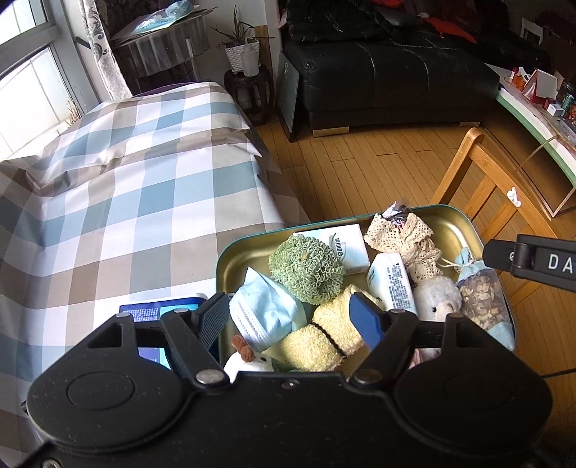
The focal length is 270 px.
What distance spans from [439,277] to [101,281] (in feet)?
1.378

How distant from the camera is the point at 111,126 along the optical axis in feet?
1.632

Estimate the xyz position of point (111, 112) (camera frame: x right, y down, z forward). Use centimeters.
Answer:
(-44.9, -30.9, 51.1)

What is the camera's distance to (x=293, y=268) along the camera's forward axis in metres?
0.214

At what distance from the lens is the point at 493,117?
1.151 meters

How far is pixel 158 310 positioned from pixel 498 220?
0.432 metres

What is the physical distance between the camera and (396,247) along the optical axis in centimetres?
26.8

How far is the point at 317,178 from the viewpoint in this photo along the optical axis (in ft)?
3.034

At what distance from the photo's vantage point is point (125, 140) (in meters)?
0.478

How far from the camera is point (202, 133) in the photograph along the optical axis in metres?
0.458

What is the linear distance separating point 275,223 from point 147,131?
15.41 inches

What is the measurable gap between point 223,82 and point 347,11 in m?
0.646

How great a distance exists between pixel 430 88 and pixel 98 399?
47.01 inches

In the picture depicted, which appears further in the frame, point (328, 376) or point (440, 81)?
point (440, 81)

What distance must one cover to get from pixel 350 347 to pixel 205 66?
116.8 cm

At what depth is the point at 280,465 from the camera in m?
0.035

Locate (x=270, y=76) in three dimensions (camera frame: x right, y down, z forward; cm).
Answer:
(-8.7, -67.3, 99.2)

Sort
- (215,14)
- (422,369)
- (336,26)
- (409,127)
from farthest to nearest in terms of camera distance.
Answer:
(409,127)
(336,26)
(215,14)
(422,369)

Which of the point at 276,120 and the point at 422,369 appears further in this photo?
the point at 276,120

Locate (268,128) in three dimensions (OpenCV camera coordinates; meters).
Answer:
(-0.099, -0.473, 1.122)

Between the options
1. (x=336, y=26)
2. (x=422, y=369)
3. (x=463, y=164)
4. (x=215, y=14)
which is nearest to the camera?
(x=422, y=369)

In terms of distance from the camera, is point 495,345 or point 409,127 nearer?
point 495,345

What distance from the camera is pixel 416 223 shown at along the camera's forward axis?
10.48 inches
